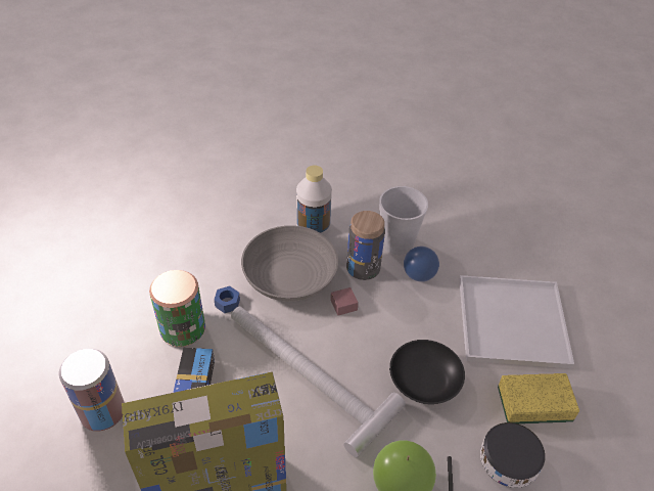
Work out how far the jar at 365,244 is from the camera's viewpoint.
Approximately 43.9 inches
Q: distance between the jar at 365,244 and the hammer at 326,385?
Approximately 9.6 inches
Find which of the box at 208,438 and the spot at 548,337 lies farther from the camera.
The spot at 548,337
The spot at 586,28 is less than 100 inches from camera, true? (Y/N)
Y
